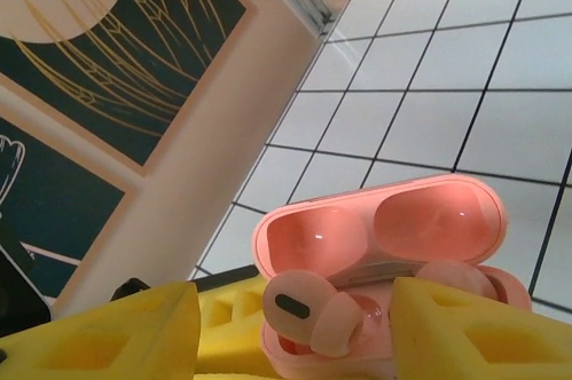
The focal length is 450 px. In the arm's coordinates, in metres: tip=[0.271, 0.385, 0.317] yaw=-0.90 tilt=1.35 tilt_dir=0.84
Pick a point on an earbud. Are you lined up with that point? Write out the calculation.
Earbud: at (315, 315)
Spot straight below the gripper: (318, 317)
Gap right in the image: about -0.001 m
Gap up in the image: about 0.001 m
Image right, in the arm's axes = (cos(yaw), sin(yaw)) = (cos(-0.90), sin(-0.90)) = (0.622, -0.783)
Image up, in the arm's axes = (-sin(yaw), cos(yaw)) = (0.783, 0.622)
Move = gap right * image right + gap up * image up = -0.001 * (0.622, -0.783) + 0.001 * (0.783, 0.622) = (0.000, 0.001) m
Goal = tip + move = (0.271, 0.385) + (0.000, 0.001) = (0.271, 0.386) m
Length of the move = sqrt(0.000^2 + 0.001^2) = 0.001 m
Lined up (within 0.02 m)? 0.001 < 0.02, so yes
